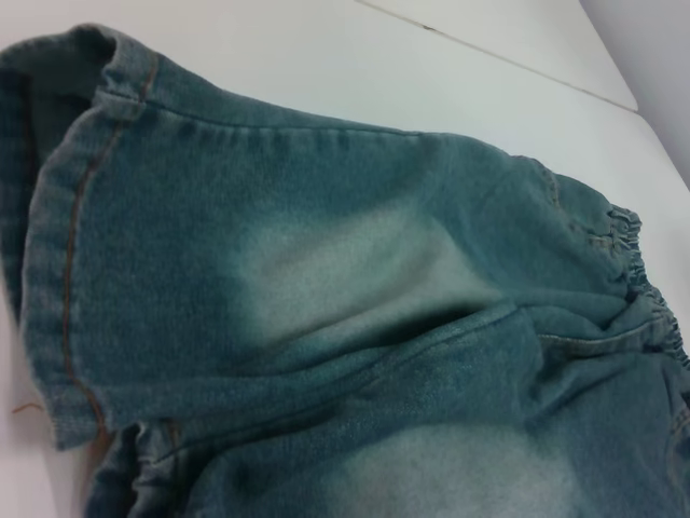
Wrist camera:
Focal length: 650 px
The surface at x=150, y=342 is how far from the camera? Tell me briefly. Roughly 234 millimetres.
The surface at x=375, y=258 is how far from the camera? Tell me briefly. Roughly 327 millimetres.
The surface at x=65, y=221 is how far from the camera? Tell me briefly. Roughly 228 millimetres.
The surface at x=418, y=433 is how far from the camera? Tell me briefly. Roughly 295 millimetres.
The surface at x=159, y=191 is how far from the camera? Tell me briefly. Roughly 261 millimetres.
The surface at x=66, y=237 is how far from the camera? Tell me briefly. Roughly 227 millimetres.
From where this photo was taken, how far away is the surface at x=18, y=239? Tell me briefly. Somewhere near 223 millimetres.
